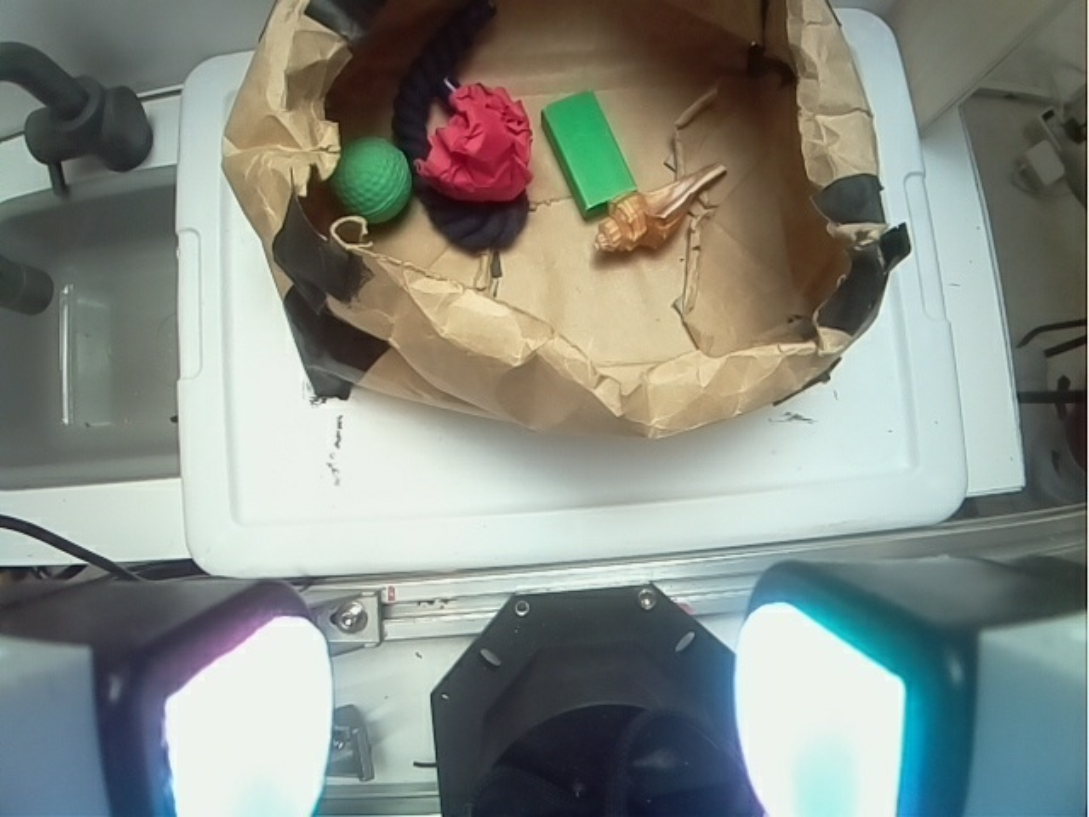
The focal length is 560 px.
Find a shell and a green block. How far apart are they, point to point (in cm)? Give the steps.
Shell: at (644, 220), depth ~ 27.1 cm
Green block: at (575, 126), depth ~ 28.6 cm
Difference in the image plane ~ 6.3 cm
Depth difference = 28.6 - 27.1 = 1.5 cm
Straight-line distance = sqrt(difference in the image plane**2 + depth difference**2) = sqrt(6.3**2 + 1.5**2) = 6.5 cm
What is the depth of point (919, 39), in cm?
27.3
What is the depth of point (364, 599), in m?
0.29
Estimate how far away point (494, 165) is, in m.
0.25
